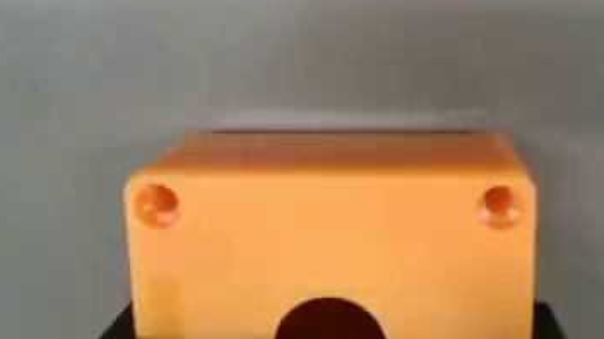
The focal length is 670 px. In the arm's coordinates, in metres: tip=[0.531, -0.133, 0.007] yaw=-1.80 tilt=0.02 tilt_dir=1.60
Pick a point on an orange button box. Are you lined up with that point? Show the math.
Orange button box: pixel (331, 247)
Where the gripper would land: (344, 317)
Error right in the image: about 0.001 m
Error up in the image: about 0.028 m
Image right, in the arm's axes = (cos(yaw), sin(yaw)) = (cos(-1.80), sin(-1.80)) = (-0.227, -0.974)
Image up, in the arm's axes = (-sin(yaw), cos(yaw)) = (0.974, -0.227)
Move = error right * image right + error up * image up = 0.001 * (-0.227, -0.974) + 0.028 * (0.974, -0.227) = (0.027, -0.007) m
New position = tip + move = (0.531, -0.133) + (0.027, -0.007) = (0.558, -0.140) m
Distance to move = sqrt(0.027^2 + (-0.007)^2) = 0.028 m
Lined up (within 0.02 m)? 0.028 >= 0.02, so no
